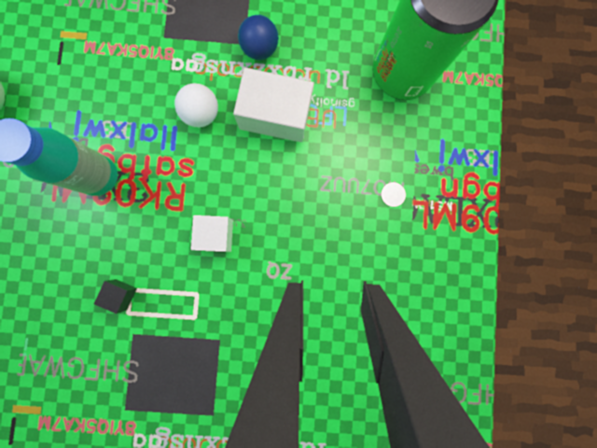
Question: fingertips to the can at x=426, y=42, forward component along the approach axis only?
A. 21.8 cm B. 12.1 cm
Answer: A

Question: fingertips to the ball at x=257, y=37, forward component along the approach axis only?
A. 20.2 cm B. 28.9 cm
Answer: B

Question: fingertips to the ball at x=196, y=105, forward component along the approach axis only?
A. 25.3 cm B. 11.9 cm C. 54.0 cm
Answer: A

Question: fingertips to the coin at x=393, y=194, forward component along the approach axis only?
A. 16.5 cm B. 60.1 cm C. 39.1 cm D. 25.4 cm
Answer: D

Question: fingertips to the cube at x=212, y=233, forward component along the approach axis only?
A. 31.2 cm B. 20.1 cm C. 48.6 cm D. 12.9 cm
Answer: B

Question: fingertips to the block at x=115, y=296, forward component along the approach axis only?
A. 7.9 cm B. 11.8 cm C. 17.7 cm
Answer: C

